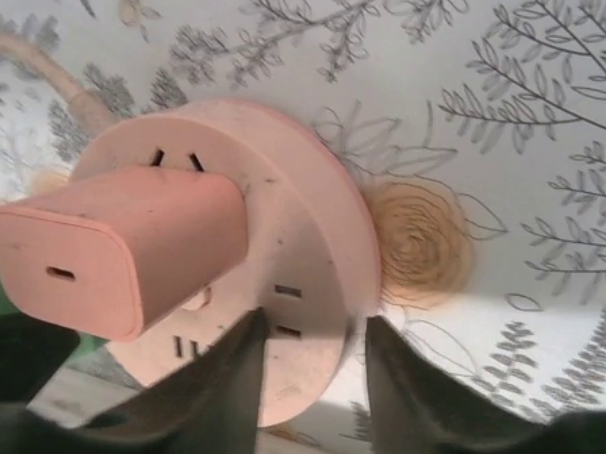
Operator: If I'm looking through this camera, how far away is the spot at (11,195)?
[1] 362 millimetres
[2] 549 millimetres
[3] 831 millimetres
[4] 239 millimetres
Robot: [4]
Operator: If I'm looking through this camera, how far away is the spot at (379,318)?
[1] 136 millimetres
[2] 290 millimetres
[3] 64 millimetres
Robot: [1]
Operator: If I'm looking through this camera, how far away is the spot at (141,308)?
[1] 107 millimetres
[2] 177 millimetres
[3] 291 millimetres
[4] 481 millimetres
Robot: [1]
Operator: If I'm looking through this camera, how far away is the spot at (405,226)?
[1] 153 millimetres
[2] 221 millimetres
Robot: [1]
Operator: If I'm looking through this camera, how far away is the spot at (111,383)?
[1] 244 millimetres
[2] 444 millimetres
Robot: [1]
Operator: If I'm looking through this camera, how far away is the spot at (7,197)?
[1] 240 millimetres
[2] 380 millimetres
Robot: [1]
